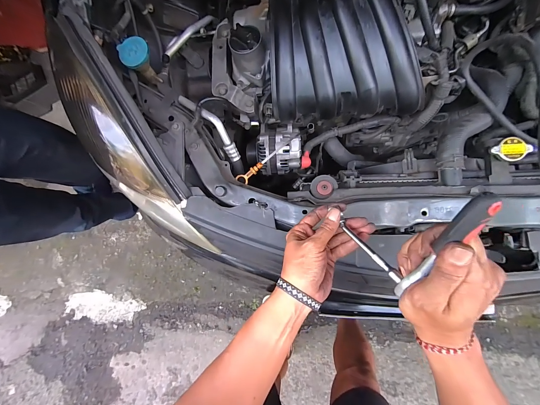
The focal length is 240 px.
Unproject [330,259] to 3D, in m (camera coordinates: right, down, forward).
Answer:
(0.084, 0.079, 0.339)

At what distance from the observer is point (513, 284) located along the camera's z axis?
572 millimetres

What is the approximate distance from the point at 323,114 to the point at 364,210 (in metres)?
0.232

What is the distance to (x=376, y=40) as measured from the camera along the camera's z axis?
1.448 feet

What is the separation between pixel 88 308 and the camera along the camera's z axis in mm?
1335

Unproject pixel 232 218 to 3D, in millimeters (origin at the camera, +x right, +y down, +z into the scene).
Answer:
(-74, 32, 481)

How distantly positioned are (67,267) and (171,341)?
0.743 meters

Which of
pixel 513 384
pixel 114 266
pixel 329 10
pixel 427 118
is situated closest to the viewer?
pixel 329 10

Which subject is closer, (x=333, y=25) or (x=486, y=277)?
(x=486, y=277)

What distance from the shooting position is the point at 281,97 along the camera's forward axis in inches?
19.73

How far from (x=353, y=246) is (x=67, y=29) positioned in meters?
0.600

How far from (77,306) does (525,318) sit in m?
2.164

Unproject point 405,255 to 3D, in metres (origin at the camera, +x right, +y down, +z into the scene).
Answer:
(0.141, 0.055, 0.255)

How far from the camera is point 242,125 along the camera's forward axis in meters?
0.610

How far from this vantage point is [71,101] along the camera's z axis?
0.455 m

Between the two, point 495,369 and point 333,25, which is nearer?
point 333,25

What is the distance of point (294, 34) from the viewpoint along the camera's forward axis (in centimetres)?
45.8

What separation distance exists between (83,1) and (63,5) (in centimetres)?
3.6

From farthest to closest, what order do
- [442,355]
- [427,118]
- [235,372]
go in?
[427,118] → [235,372] → [442,355]

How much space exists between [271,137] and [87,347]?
5.013 feet

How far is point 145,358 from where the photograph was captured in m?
1.263

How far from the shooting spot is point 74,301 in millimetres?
1357
